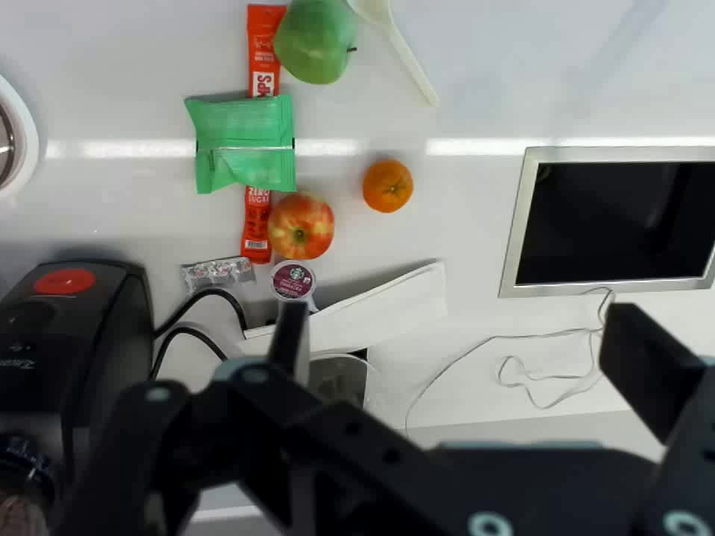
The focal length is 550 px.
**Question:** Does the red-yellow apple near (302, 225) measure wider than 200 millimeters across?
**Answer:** No.

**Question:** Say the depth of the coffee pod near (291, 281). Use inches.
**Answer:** 22.1 inches.

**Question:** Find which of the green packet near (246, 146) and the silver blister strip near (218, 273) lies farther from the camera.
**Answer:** The silver blister strip.

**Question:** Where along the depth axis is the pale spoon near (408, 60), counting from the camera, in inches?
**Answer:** 20.4 inches.

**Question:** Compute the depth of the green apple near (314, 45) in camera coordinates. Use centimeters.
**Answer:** 45.0 centimeters.

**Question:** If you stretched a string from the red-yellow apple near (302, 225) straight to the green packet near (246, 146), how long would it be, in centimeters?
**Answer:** 9.1 centimeters.

